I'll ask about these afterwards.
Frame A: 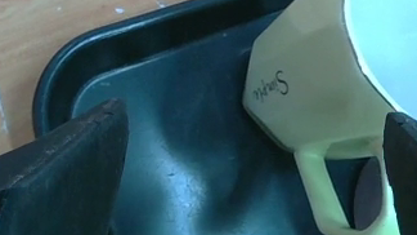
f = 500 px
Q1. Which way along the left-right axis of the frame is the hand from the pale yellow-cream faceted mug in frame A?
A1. Left

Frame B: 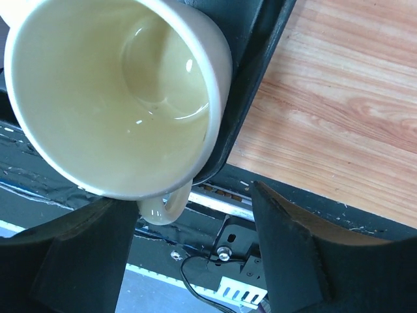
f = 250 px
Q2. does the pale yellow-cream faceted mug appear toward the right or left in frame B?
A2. Left

